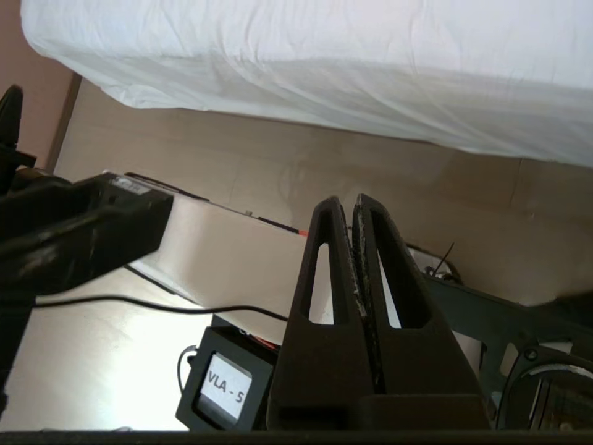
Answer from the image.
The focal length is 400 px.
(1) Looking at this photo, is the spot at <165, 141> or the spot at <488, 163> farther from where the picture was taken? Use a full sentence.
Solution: Of the spot at <165, 141> and the spot at <488, 163>, the more remote from the camera is the spot at <165, 141>.
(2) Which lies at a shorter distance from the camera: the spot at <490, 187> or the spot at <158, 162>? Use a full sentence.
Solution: For the spot at <490, 187> versus the spot at <158, 162>, closer to the camera is the spot at <490, 187>.
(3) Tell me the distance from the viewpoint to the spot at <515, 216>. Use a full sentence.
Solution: Along the camera's viewing axis, the spot at <515, 216> is 983 mm out.
